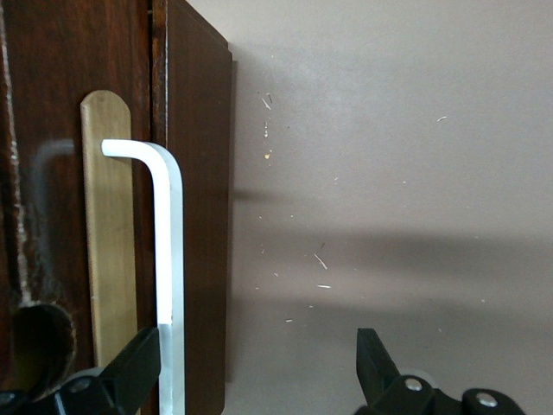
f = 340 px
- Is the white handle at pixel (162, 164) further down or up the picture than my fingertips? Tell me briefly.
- In the picture, the white handle at pixel (162, 164) appears further up.
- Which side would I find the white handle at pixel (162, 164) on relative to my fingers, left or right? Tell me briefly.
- left
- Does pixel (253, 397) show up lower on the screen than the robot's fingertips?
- Yes.
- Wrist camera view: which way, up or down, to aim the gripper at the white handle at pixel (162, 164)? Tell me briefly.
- Up from the camera's view.
